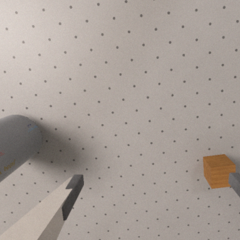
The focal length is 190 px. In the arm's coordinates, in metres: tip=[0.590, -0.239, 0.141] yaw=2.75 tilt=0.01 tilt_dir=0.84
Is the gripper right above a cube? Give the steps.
Cube: pixel (218, 170)
Spot straight below the gripper: (147, 116)
Offset right in the image ≈ 0.105 m
Offset up in the image ≈ -0.076 m
Image right, in the arm's axes = (cos(yaw), sin(yaw)) = (cos(2.75), sin(2.75)) = (-0.924, 0.382)
Image up, in the arm's axes = (-sin(yaw), cos(yaw)) = (-0.382, -0.924)
Move = offset right × image right + offset up × image up = 0.105 × (-0.924, 0.382) + (-0.076) × (-0.382, -0.924) = (-0.068, 0.110) m
Target = tip + move = (0.590, -0.239) + (-0.068, 0.110) = (0.522, -0.129) m
Length of the move = √((-0.068)² + 0.110²) = 0.129 m
Lined up (within 0.02 m)? 0.129 ≥ 0.02, so no
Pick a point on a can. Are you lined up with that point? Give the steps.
Can: pixel (6, 147)
Spot straight below the gripper: (147, 116)
Offset right in the image ≈ -0.172 m
Offset up in the image ≈ -0.017 m
Image right, in the arm's axes = (cos(yaw), sin(yaw)) = (cos(2.75), sin(2.75)) = (-0.924, 0.382)
Image up, in the arm's axes = (-sin(yaw), cos(yaw)) = (-0.382, -0.924)
Move = offset right × image right + offset up × image up = -0.172 × (-0.924, 0.382) + (-0.017) × (-0.382, -0.924) = (0.165, -0.050) m
Target = tip + move = (0.590, -0.239) + (0.165, -0.050) = (0.755, -0.289) m
Length of the move = √(0.165² + (-0.050)²) = 0.172 m
Lined up (within 0.02 m)? 0.172 ≥ 0.02, so no
